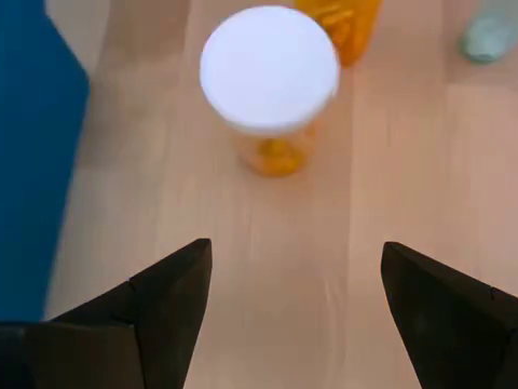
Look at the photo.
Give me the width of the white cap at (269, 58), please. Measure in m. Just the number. 0.046
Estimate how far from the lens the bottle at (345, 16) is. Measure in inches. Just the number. 6.1
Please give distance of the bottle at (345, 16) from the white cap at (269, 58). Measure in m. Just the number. 0.060
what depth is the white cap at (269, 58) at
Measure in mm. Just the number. 118
